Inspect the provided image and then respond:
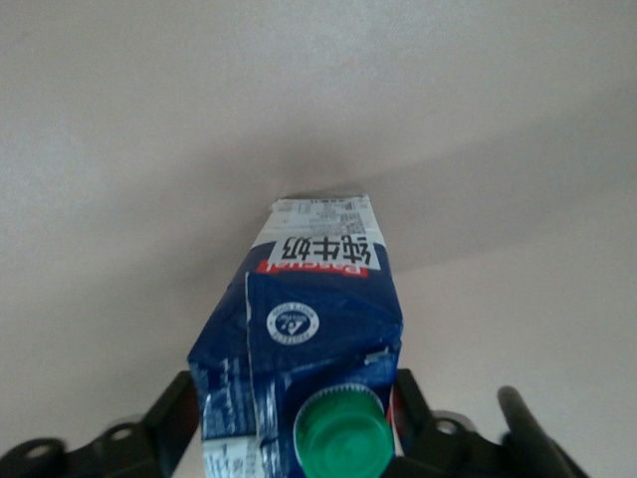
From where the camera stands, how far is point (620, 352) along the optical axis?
362 millimetres

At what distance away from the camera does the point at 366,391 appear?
12.8cm

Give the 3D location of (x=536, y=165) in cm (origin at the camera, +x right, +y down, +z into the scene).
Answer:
(16.8, -5.8, 29.8)

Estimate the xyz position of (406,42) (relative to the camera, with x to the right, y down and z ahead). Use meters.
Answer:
(0.060, -0.138, 0.266)

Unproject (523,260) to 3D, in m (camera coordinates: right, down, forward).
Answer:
(0.172, 0.017, 0.327)

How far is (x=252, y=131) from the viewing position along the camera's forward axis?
0.29 meters

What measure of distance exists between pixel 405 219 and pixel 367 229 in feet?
0.32

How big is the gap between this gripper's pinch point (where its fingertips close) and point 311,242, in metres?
0.07

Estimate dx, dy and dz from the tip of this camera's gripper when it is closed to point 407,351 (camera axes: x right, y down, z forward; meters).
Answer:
(0.092, 0.043, 0.195)

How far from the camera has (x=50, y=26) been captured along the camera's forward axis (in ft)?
0.85

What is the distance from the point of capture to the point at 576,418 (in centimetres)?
39.2

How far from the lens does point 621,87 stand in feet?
0.91

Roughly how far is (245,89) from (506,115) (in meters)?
0.19

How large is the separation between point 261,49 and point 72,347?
31.0cm

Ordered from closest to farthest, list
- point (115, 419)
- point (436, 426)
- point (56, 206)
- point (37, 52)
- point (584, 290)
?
point (436, 426) → point (37, 52) → point (56, 206) → point (584, 290) → point (115, 419)

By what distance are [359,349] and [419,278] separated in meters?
0.22

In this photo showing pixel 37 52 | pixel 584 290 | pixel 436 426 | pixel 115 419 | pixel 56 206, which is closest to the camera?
pixel 436 426

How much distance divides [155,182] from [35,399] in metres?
0.26

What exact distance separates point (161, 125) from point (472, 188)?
242mm

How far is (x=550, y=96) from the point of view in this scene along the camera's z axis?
0.28 m

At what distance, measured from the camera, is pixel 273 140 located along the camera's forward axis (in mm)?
289

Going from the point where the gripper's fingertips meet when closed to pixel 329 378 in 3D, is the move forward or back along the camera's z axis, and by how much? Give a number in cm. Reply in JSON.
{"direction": "back", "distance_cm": 3.8}

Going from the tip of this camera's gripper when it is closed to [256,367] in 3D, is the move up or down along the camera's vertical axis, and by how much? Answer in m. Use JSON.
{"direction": "up", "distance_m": 0.020}

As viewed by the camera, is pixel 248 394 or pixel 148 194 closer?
pixel 248 394

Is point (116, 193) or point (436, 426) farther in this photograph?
point (116, 193)

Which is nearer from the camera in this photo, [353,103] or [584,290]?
[353,103]

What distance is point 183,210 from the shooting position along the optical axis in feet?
1.01
